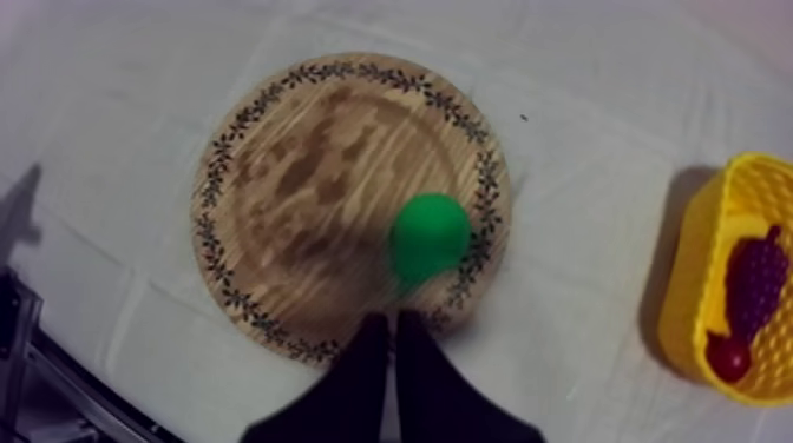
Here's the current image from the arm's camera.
Find the true width of the pear. Use inches. 2.8
Distance of the basket from the lens in inches? 12.9
So how far away from us is the pear in this picture in inches? 14.1
